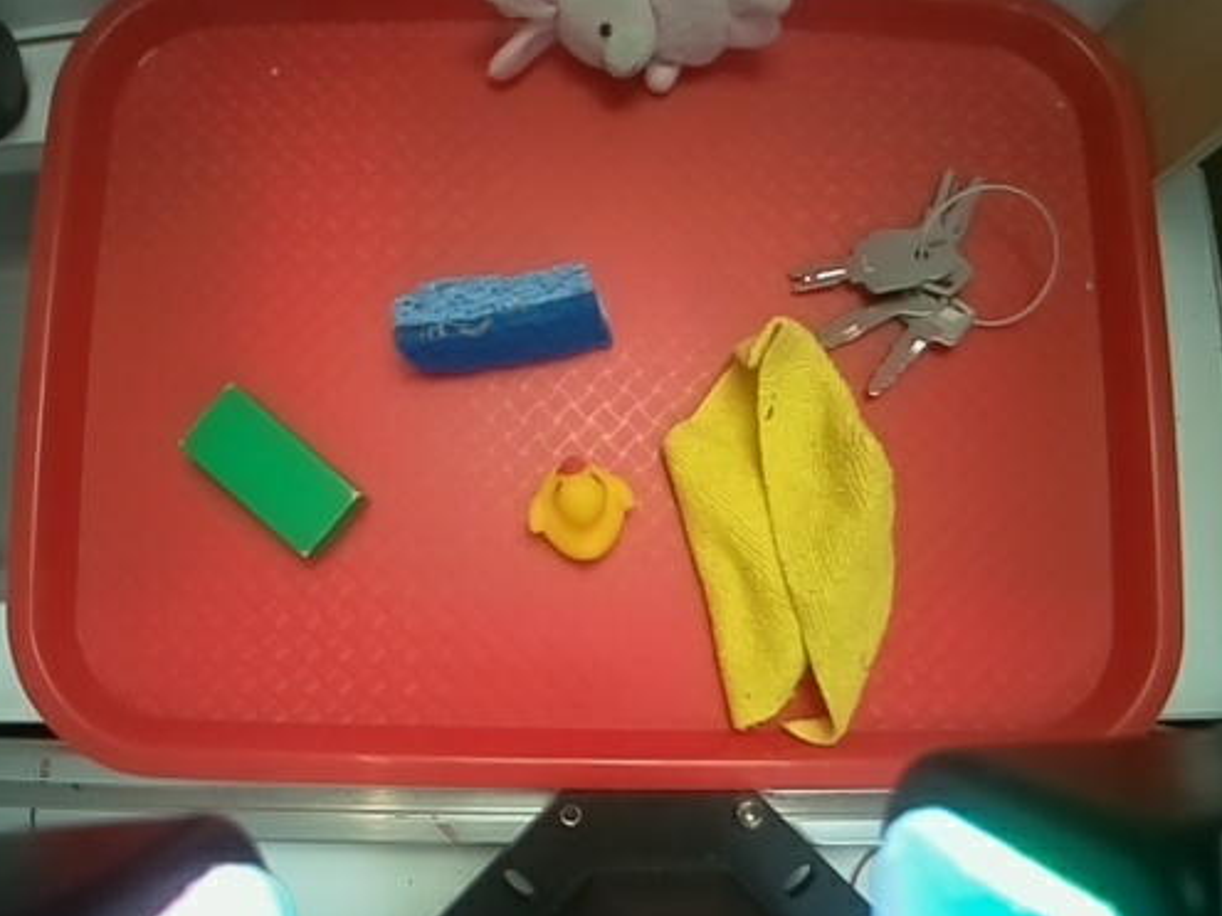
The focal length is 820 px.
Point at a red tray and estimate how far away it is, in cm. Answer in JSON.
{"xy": [112, 695], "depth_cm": 28.8}
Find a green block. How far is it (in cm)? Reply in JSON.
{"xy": [275, 470], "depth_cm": 28.0}
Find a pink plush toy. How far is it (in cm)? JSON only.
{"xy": [628, 20], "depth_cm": 27.4}
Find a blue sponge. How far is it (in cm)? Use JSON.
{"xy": [497, 319], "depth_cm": 27.0}
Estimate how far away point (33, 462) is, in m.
0.282
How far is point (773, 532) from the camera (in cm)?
26.9
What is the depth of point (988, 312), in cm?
29.9
